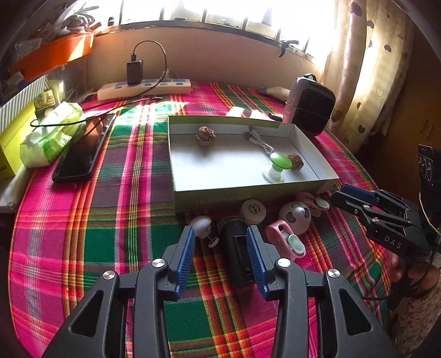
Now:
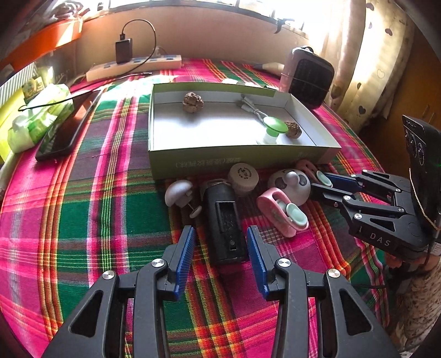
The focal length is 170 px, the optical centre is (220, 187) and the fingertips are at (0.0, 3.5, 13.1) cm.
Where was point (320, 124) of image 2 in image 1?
[321, 154]
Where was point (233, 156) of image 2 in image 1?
[244, 194]
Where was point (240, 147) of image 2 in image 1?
[250, 187]
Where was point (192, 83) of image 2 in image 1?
[204, 117]
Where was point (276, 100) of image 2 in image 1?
[281, 131]
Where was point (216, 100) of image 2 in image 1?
[226, 132]
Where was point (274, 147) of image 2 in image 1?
[279, 185]
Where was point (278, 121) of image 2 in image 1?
[282, 158]
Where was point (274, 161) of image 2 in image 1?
[278, 195]
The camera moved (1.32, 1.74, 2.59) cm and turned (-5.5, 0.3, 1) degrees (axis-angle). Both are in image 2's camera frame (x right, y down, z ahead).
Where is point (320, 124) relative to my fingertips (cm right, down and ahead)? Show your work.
In image 1: (321, 154)
Lens distortion: too large to triangulate
Estimated depth ≈ 21.7 cm
Right of the camera ≈ 15.6 cm
Down from the camera ≈ -9.8 cm
Offset = (right, down, depth) − fingertips = (15.6, -9.8, 21.7) − (0.0, 3.5, 13.1) = (15.6, -13.3, 8.6) cm
Between the fingers? no
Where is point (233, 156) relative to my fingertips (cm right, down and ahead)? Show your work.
In image 1: (244, 194)
Lens distortion: small
Without the rotation = (244, 194) rotated by (5.5, -0.3, -1) degrees = (243, 177)
Disparity in y = 177 − 156 = 21 px
Pixels from centre = 177 − 187 = -10 px
Depth = (focal length × move down − pixels from centre × move ahead) / disparity = (170 × 1.74 − (-10) × 2.59) / 21 = (295.8 − (-25.9)) / 21 = 321.7 / 21 = 15.3 cm
Right of the camera = (x − centre x) × depth / focal length = (233 − 220) × 15.3 / 170 = 1.2 cm
Down from the camera = (y − centre y) × depth / focal length = (156 − 187) × 15.3 / 170 = -2.8 cm
Offset = (right, down, depth) − fingertips = (1.2, -2.8, 15.3) − (0.0, 3.5, 13.1) = (1.2, -6.3, 2.2) cm
Between the fingers? no
